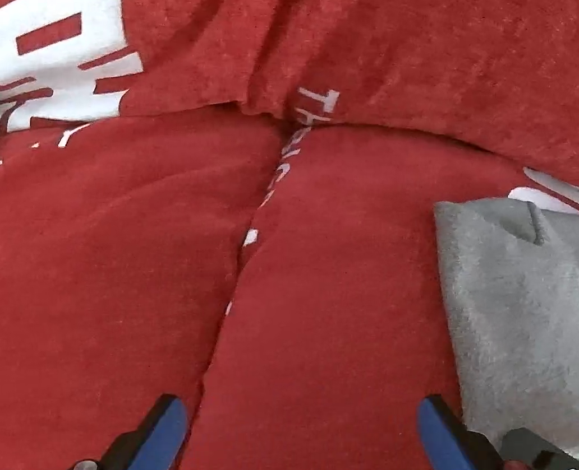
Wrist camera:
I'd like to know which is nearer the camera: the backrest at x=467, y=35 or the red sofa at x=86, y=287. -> The backrest, it seems.
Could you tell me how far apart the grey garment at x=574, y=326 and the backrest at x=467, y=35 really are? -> Just about 197 mm.
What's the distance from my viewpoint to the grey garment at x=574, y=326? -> Somewhere near 167 mm.
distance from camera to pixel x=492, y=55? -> Close to 162 mm.
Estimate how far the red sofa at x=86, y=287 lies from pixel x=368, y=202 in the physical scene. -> Somewhere around 197 mm.
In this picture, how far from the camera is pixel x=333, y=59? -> Somewhere near 212 mm.
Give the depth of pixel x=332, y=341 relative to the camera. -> It's roughly 184 mm from the lens.
